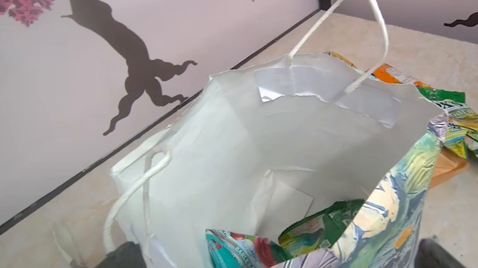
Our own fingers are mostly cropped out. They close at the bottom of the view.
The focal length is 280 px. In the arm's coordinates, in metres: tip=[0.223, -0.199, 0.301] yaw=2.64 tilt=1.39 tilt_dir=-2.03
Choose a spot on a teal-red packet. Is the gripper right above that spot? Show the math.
Teal-red packet: pixel (237, 257)
Where the gripper would land: below the image
Error right in the image ≈ -0.076 m
Error up in the image ≈ 0.091 m
Image right, in the arm's axes = (cos(yaw), sin(yaw)) = (cos(2.64), sin(2.64)) = (-0.877, 0.481)
Image up, in the arm's axes = (-sin(yaw), cos(yaw)) = (-0.481, -0.877)
Move = error right × image right + error up × image up = -0.076 × (-0.877, 0.481) + 0.091 × (-0.481, -0.877) = (0.023, -0.116) m
Target = tip + move = (0.223, -0.199) + (0.023, -0.116) = (0.246, -0.315) m
Distance to move = √(0.023² + (-0.116)²) = 0.118 m
Lined up (within 0.02 m)? 0.118 ≥ 0.02, so no
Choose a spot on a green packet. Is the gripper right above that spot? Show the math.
Green packet: pixel (321, 228)
Where the gripper would land: below the image
Error right in the image ≈ 0.012 m
Error up in the image ≈ 0.147 m
Image right, in the arm's axes = (cos(yaw), sin(yaw)) = (cos(2.64), sin(2.64)) = (-0.877, 0.481)
Image up, in the arm's axes = (-sin(yaw), cos(yaw)) = (-0.481, -0.877)
Move = error right × image right + error up × image up = 0.012 × (-0.877, 0.481) + 0.147 × (-0.481, -0.877) = (-0.081, -0.123) m
Target = tip + move = (0.223, -0.199) + (-0.081, -0.123) = (0.142, -0.322) m
Distance to move = √((-0.081)² + (-0.123)²) = 0.147 m
Lined up (within 0.02 m)? 0.147 ≥ 0.02, so no
